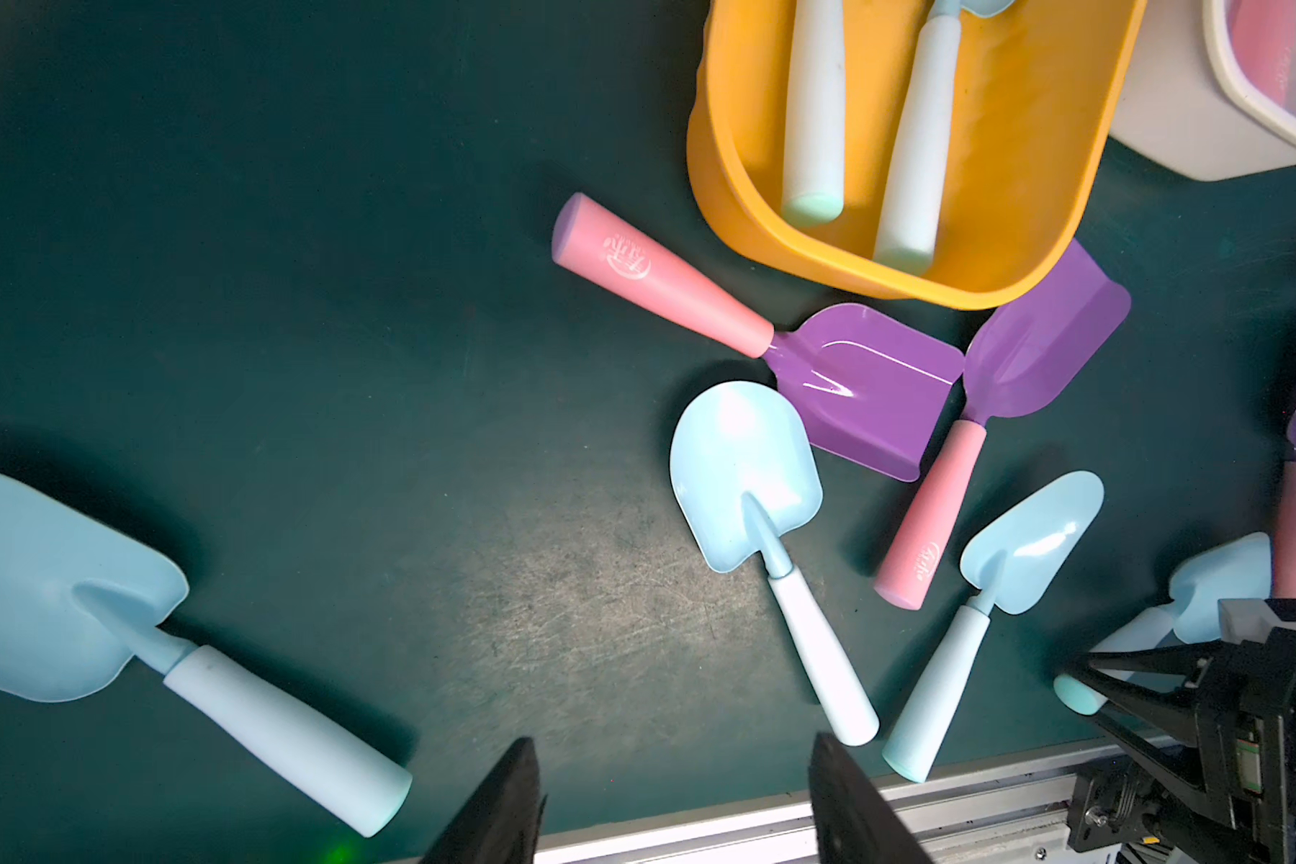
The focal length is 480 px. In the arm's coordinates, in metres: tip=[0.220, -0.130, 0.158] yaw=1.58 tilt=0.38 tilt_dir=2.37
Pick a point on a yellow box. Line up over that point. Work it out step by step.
Yellow box: at (1045, 58)
Where the gripper would land: (595, 502)
Offset right in the picture ≈ 0.198 m
Offset up in the picture ≈ 0.184 m
Picture right, in the arm's axes = (cos(yaw), sin(yaw)) = (cos(1.58), sin(1.58)) = (-0.009, 1.000)
Picture up, in the arm's axes = (-sin(yaw), cos(yaw)) = (-1.000, -0.009)
Move = offset right × picture right + offset up × picture up = 0.198 × (-0.009, 1.000) + 0.184 × (-1.000, -0.009) = (-0.186, 0.196) m
Target = tip + move = (0.220, -0.130) + (-0.186, 0.196) = (0.034, 0.066) m
Length of the move = √((-0.186)² + 0.196²) = 0.270 m
Lined up to begin with (within 0.02 m)? 0.270 ≥ 0.02, so no
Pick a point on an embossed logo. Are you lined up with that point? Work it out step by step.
Embossed logo: at (628, 259)
Where the gripper would land: (595, 502)
Offset right in the picture ≈ 0.013 m
Offset up in the picture ≈ 0.100 m
Picture right, in the arm's axes = (cos(yaw), sin(yaw)) = (cos(1.58), sin(1.58)) = (-0.009, 1.000)
Picture up, in the arm's axes = (-sin(yaw), cos(yaw)) = (-1.000, -0.009)
Move = offset right × picture right + offset up × picture up = 0.013 × (-0.009, 1.000) + 0.100 × (-1.000, -0.009) = (-0.100, 0.012) m
Target = tip + move = (0.220, -0.130) + (-0.100, 0.012) = (0.120, -0.118) m
Length of the move = √((-0.100)² + 0.012²) = 0.101 m
Lined up (within 0.02 m)? 0.101 ≥ 0.02, so no
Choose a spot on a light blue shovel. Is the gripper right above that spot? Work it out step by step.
Light blue shovel: at (743, 472)
Where the gripper would land: (595, 502)
Offset right in the picture ≈ 0.071 m
Offset up in the picture ≈ 0.011 m
Picture right, in the arm's axes = (cos(yaw), sin(yaw)) = (cos(1.58), sin(1.58)) = (-0.009, 1.000)
Picture up, in the arm's axes = (-sin(yaw), cos(yaw)) = (-1.000, -0.009)
Move = offset right × picture right + offset up × picture up = 0.071 × (-0.009, 1.000) + 0.011 × (-1.000, -0.009) = (-0.012, 0.071) m
Target = tip + move = (0.220, -0.130) + (-0.012, 0.071) = (0.208, -0.059) m
Length of the move = √((-0.012)² + 0.071²) = 0.072 m
Lined up (within 0.02 m)? 0.072 ≥ 0.02, so no
